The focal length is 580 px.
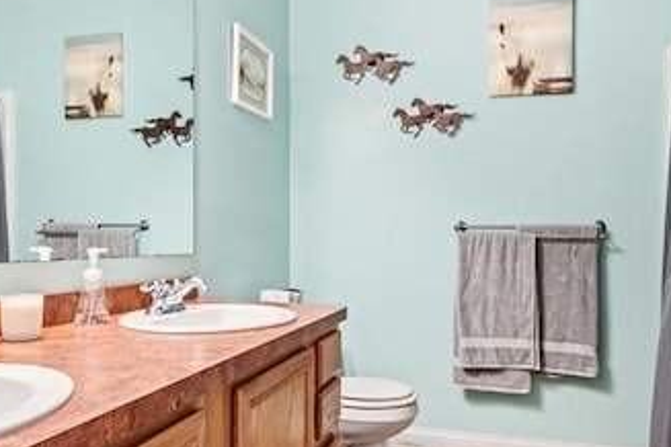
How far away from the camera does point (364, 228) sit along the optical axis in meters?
2.82

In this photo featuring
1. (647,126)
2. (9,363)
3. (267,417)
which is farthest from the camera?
(647,126)

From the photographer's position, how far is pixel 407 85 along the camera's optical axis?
2799mm

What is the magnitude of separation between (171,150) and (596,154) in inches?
70.2

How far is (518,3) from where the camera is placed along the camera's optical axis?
8.77 ft

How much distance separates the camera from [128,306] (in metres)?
1.64

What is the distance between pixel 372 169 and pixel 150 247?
1.33m

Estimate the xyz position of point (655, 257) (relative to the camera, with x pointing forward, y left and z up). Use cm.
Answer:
(247, -135, -15)

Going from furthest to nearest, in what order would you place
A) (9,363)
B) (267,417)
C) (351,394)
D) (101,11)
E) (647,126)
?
(647,126) → (351,394) → (101,11) → (267,417) → (9,363)

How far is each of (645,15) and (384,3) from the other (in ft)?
3.70

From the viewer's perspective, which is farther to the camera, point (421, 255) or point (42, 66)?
point (421, 255)

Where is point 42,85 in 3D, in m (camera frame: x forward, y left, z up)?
(1.36, 0.67, 0.31)

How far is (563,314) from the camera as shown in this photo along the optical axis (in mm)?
2492

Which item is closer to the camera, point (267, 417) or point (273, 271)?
point (267, 417)

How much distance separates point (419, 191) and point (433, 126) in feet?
1.01

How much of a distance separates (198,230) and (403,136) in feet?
3.88

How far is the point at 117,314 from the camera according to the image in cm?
158

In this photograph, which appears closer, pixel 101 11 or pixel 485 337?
pixel 101 11

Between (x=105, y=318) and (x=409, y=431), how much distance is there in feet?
5.72

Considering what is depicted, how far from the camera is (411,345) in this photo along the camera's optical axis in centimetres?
273

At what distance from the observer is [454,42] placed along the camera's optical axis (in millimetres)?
2753

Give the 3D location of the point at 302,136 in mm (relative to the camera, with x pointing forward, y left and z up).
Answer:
(2923, 164, 419)

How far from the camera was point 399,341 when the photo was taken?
2.75 meters
